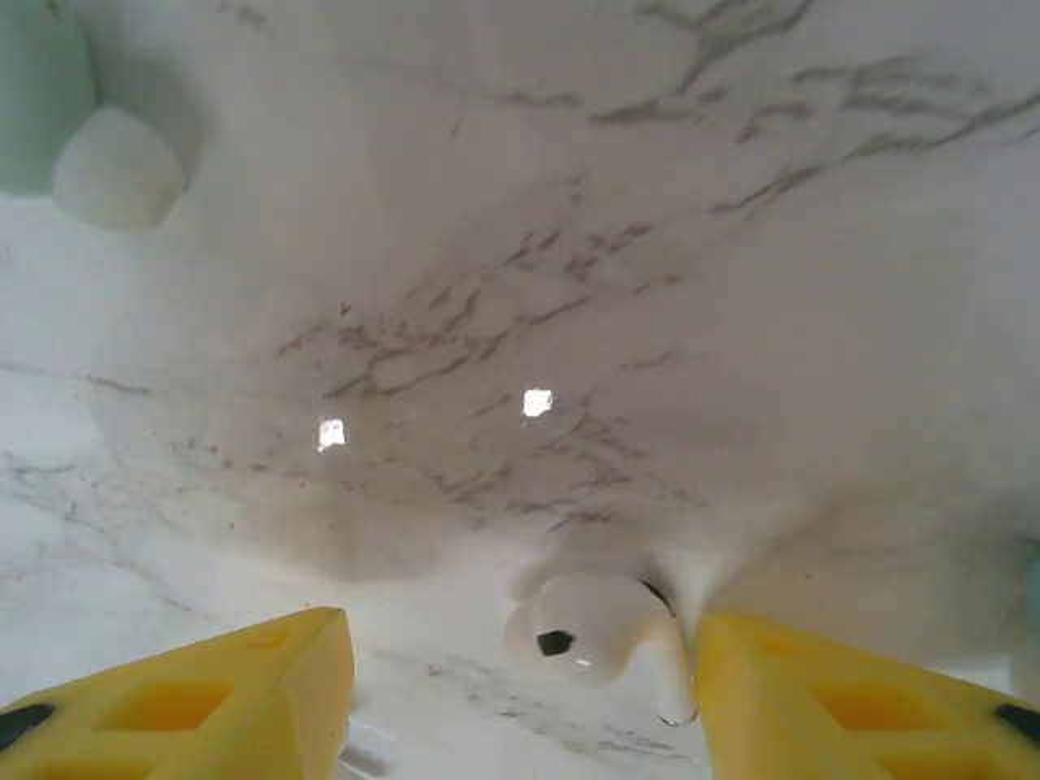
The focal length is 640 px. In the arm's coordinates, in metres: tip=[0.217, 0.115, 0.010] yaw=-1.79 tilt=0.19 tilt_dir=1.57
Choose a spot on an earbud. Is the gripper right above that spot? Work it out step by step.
Earbud: pixel (584, 628)
Spot straight below the gripper: (529, 612)
Offset right in the image ≈ 0.009 m
Offset up in the image ≈ 0.008 m (as if seen from straight overhead; perspective puts the point's pixel below the landing spot)
Image right, in the arm's axes = (cos(yaw), sin(yaw)) = (cos(-1.79), sin(-1.79)) = (-0.217, -0.976)
Image up, in the arm's axes = (-sin(yaw), cos(yaw)) = (0.976, -0.217)
Move = offset right * image right + offset up * image up = 0.009 * (-0.217, -0.976) + 0.008 * (0.976, -0.217) = (0.006, -0.011) m
Goal = tip + move = (0.217, 0.115) + (0.006, -0.011) = (0.223, 0.104) m
Distance to move = sqrt(0.006^2 + (-0.011)^2) = 0.013 m
Lined up (within 0.02 m)? 0.013 < 0.02, so yes
